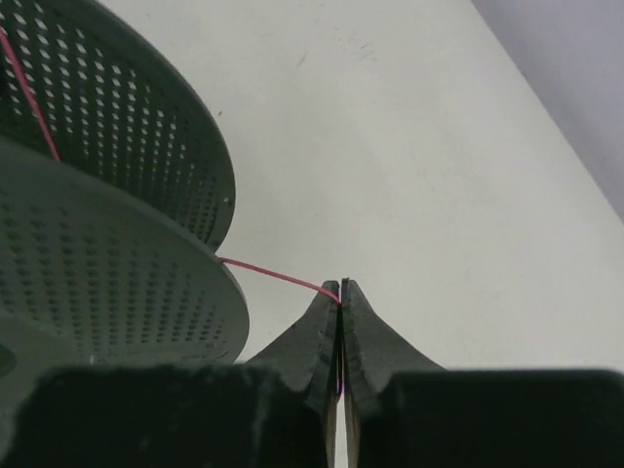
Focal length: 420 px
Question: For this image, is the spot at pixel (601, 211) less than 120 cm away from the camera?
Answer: Yes.

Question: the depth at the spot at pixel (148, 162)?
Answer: ~15.0 cm.

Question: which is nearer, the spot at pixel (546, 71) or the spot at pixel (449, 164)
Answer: The spot at pixel (449, 164).

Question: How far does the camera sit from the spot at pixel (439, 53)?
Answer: ~53.0 cm.

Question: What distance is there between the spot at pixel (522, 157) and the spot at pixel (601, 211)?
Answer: ~13.4 cm.

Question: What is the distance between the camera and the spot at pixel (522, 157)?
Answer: ~51.4 cm.

